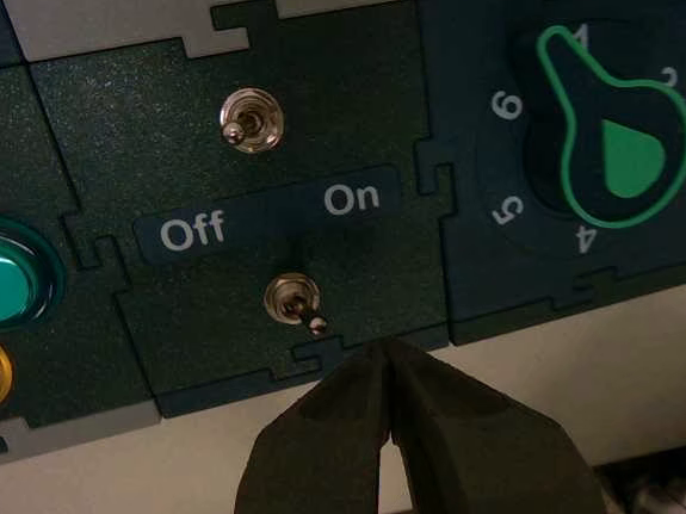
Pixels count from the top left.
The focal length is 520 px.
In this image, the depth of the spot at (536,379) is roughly 30.9 centimetres.
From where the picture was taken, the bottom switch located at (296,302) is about 15.7 centimetres away.
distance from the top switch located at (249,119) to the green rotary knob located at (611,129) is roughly 9.8 centimetres
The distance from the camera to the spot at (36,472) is 26.3 centimetres.
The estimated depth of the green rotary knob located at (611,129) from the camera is 14.0 centimetres.
